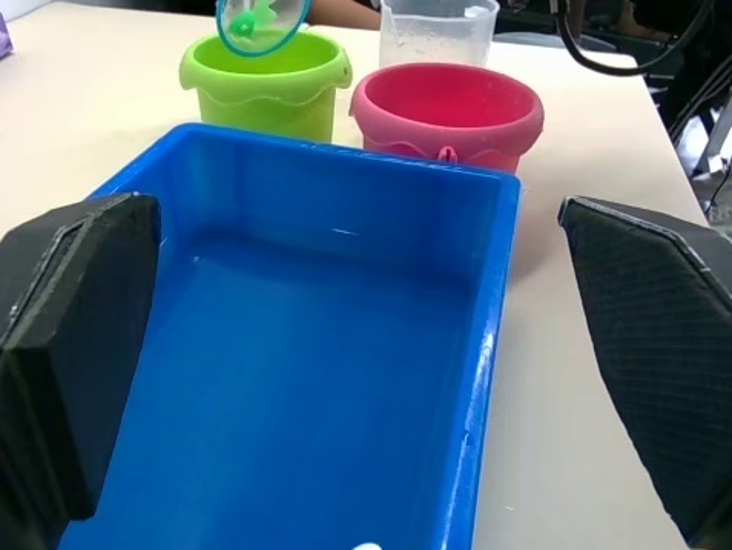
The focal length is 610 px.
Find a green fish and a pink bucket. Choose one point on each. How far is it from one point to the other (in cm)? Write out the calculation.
Green fish: at (253, 19), depth ≈ 39.1 cm
Pink bucket: at (424, 99), depth ≈ 39.0 cm
Offset across the image ≈ 12.2 cm
Depth offset = 39.1 - 39.0 = 0.1 cm
Distance = √(offset across the image² + depth offset²) = √(12.2² + 0.1²) = 12.2 cm
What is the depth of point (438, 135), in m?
0.315
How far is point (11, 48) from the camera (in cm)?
66.7
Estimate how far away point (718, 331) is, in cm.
6.3
